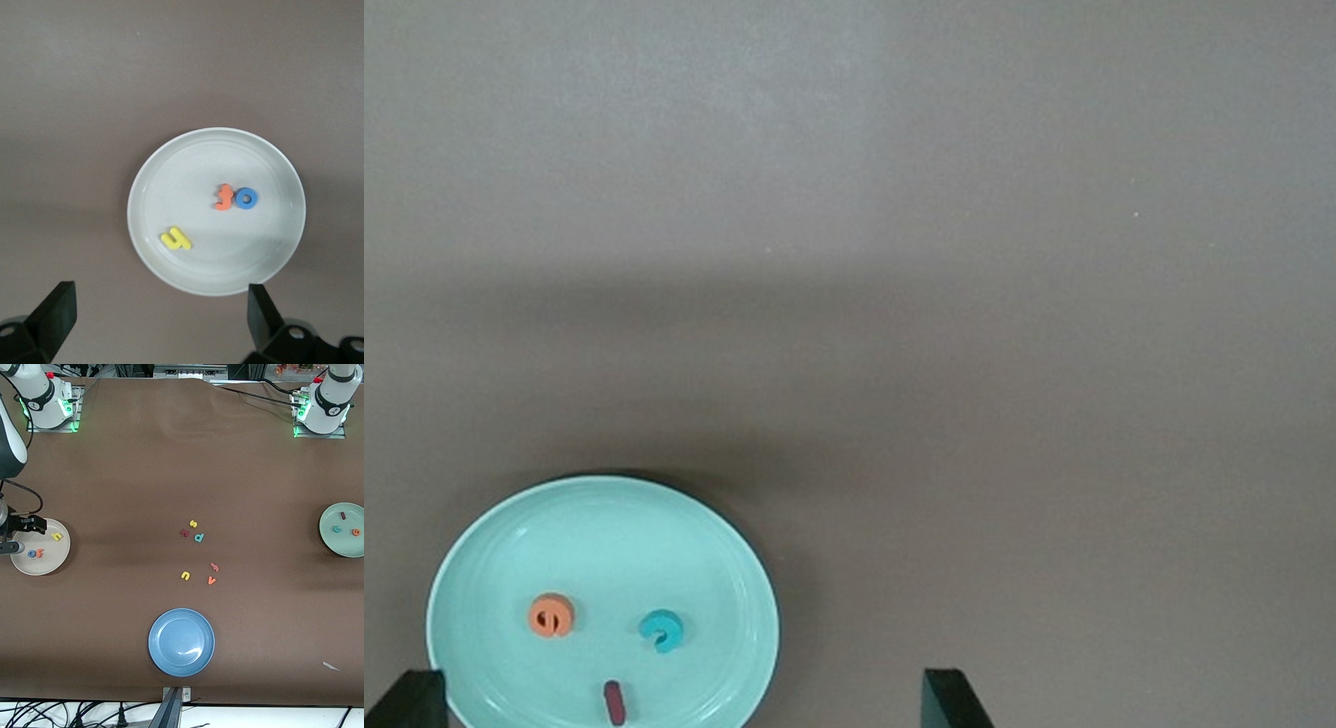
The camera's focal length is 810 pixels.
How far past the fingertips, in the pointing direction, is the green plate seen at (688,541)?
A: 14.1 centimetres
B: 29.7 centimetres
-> B
